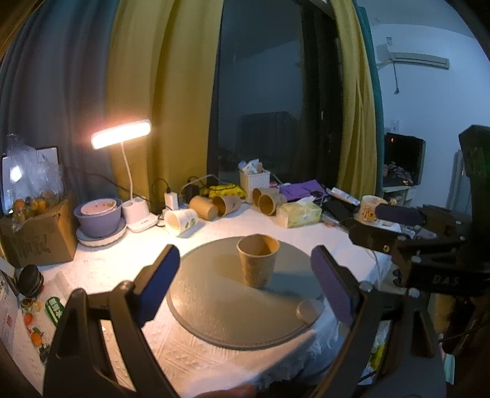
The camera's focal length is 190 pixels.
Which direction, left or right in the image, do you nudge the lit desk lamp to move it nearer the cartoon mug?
right
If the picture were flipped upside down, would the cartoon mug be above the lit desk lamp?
yes
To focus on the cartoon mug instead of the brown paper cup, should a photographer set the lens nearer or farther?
farther
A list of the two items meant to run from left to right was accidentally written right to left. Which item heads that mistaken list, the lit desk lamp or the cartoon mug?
the cartoon mug
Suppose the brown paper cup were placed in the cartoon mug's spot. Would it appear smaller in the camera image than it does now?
yes
